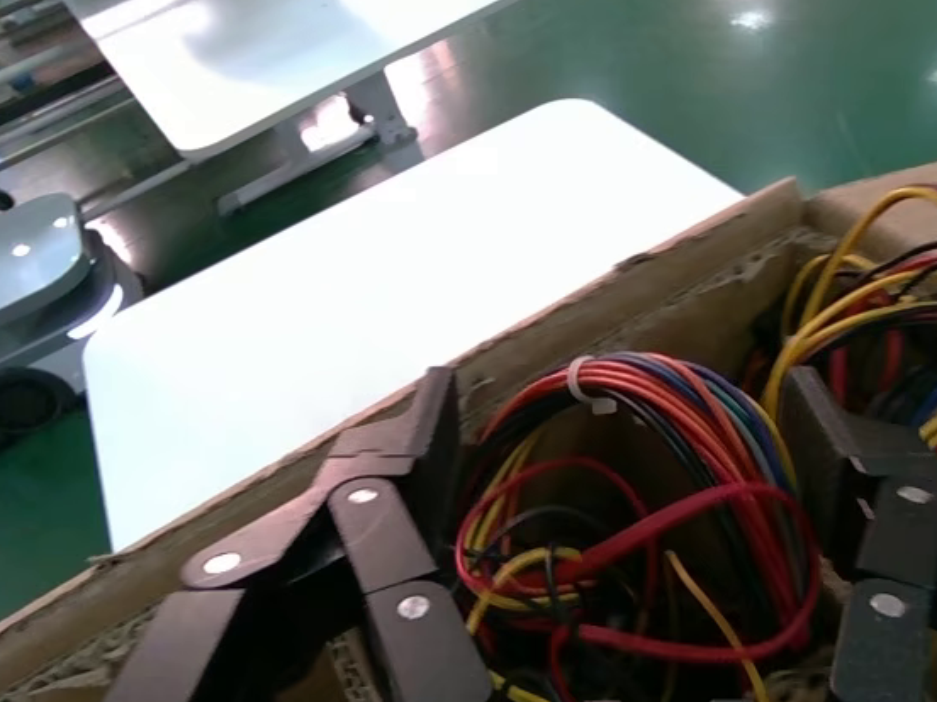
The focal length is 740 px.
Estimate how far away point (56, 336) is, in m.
1.494
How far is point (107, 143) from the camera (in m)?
2.444
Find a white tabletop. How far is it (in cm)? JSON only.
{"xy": [353, 295], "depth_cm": 68.8}
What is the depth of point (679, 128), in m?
1.947
